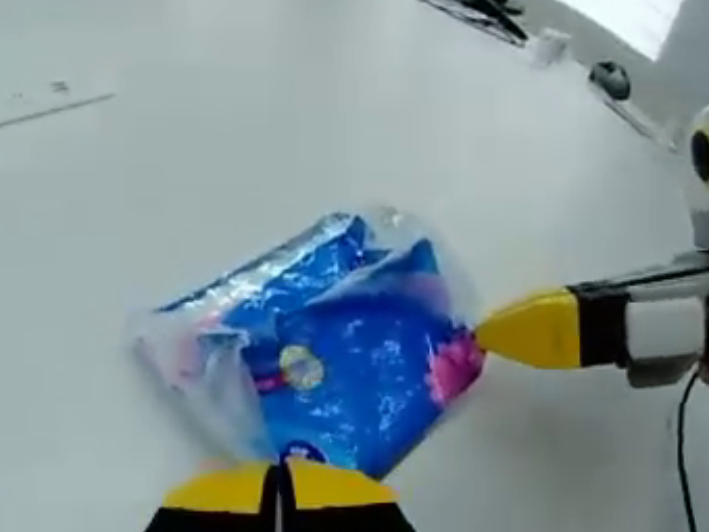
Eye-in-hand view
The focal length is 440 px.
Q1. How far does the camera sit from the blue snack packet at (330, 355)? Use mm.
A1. 172

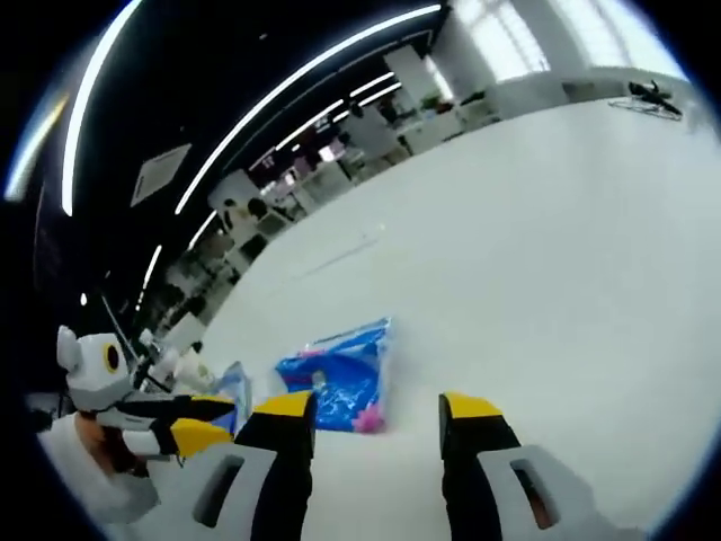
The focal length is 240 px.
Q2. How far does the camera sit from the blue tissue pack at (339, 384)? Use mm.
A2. 201

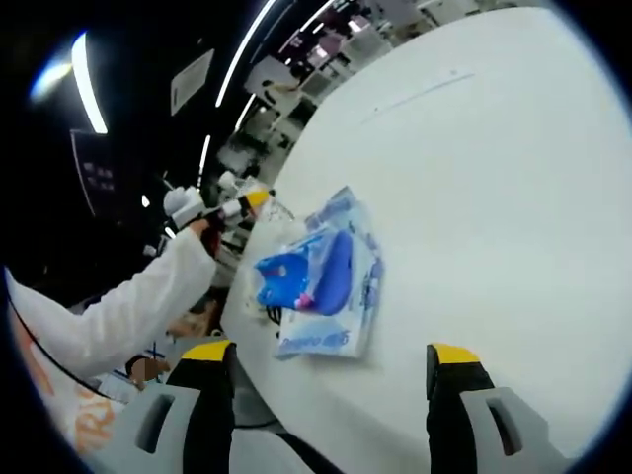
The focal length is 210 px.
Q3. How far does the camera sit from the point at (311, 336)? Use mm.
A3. 195

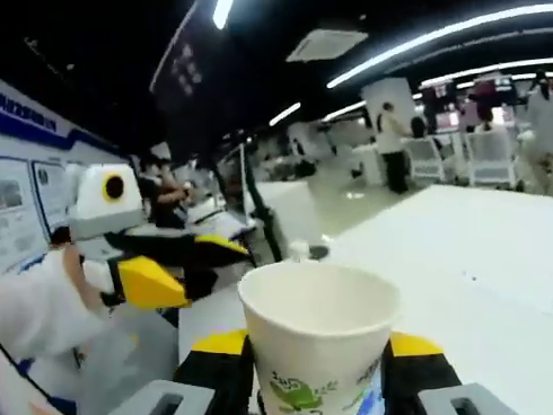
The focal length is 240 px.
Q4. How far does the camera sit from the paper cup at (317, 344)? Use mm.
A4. 62

